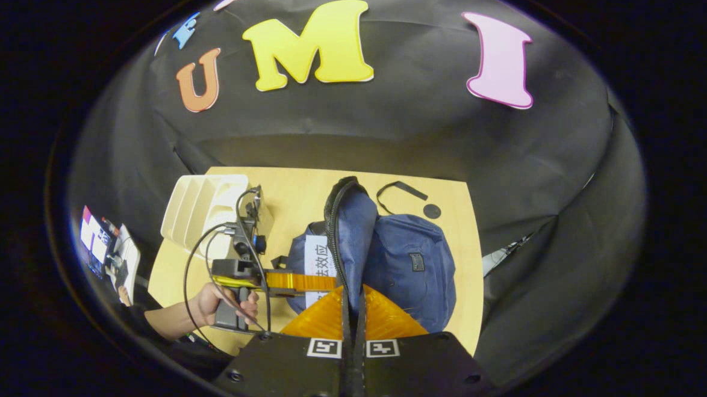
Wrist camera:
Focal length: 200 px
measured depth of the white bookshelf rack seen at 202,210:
42.8cm
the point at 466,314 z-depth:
32.1cm
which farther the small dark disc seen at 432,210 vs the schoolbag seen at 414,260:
the small dark disc
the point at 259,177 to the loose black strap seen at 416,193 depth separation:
10.9cm
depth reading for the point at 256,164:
71.8cm
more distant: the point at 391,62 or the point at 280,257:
the point at 280,257
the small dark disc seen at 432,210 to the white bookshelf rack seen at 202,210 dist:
67.0cm
